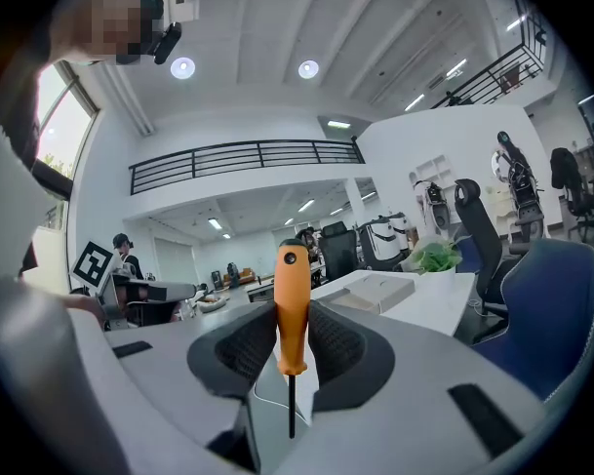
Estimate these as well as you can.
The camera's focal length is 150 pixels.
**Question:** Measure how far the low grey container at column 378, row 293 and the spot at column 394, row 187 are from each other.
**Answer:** roughly 3.8 meters

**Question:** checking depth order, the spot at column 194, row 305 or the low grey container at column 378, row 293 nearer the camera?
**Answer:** the low grey container at column 378, row 293

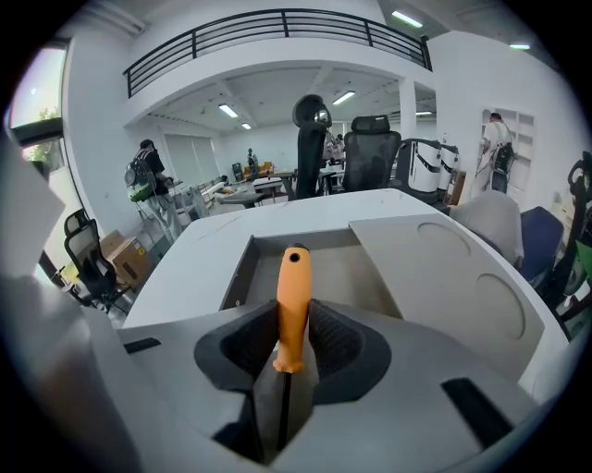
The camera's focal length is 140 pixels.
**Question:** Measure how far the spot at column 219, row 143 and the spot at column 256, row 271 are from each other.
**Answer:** roughly 7.2 meters

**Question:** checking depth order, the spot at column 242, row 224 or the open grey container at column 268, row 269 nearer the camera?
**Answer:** the open grey container at column 268, row 269

